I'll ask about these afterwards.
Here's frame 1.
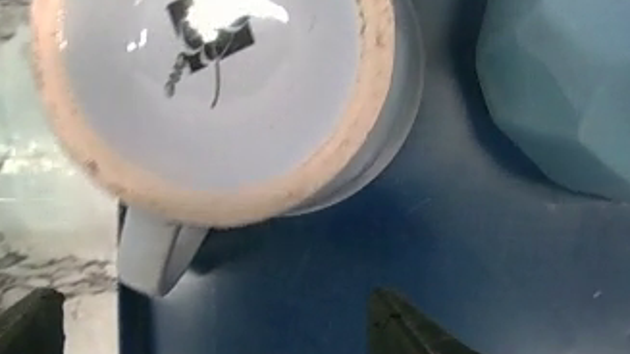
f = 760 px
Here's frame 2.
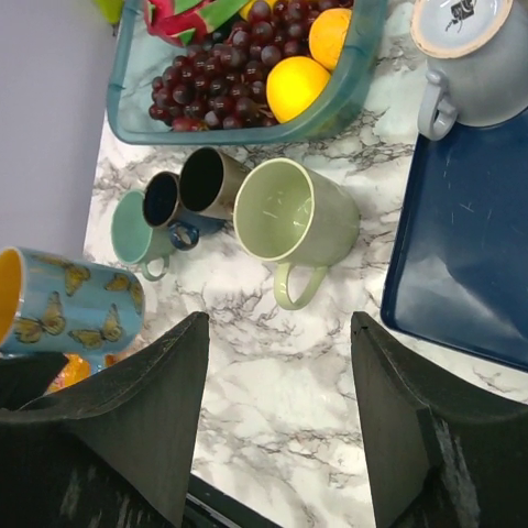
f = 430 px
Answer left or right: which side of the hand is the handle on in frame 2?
Right.
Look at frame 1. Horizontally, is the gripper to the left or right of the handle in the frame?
Right.
